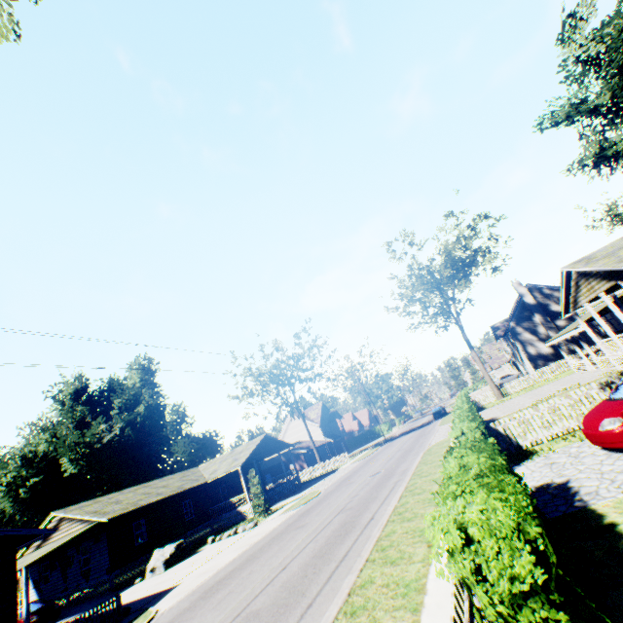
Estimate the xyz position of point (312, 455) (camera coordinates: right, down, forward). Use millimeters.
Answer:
(252, 24732, 53656)

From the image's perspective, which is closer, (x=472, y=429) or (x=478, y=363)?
(x=472, y=429)

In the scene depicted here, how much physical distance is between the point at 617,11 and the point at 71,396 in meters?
82.6

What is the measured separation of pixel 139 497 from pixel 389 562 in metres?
27.4

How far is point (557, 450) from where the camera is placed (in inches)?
413

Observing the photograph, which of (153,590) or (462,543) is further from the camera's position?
(153,590)

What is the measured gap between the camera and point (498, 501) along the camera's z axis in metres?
4.09

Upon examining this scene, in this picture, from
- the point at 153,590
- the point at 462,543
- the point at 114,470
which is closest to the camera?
the point at 462,543

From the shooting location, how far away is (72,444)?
39.2 m

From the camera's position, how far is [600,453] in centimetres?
873

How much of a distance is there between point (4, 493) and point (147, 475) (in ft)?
55.2

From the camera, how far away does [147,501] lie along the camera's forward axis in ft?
83.8

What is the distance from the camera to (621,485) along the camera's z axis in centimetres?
661

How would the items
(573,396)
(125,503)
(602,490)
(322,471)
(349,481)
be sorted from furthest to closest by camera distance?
(322,471) → (125,503) → (349,481) → (573,396) → (602,490)

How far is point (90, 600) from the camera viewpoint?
2228 centimetres

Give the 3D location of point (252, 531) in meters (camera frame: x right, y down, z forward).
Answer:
(-3.97, 14.81, 21.02)

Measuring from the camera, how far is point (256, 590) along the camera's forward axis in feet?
32.4

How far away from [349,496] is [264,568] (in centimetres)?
758

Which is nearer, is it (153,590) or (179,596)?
(179,596)

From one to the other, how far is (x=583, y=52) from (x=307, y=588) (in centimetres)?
6194

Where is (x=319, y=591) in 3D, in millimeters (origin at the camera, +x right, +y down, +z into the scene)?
(211, 7135, 7941)

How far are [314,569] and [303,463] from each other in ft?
146

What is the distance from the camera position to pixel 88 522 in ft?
78.3
